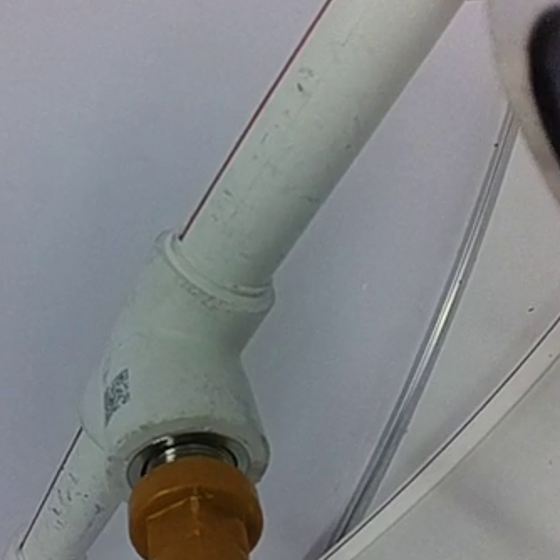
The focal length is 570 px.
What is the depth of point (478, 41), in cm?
58.3
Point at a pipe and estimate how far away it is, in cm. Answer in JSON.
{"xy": [389, 7], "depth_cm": 9.9}
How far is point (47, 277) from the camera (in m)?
0.494
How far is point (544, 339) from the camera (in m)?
0.459
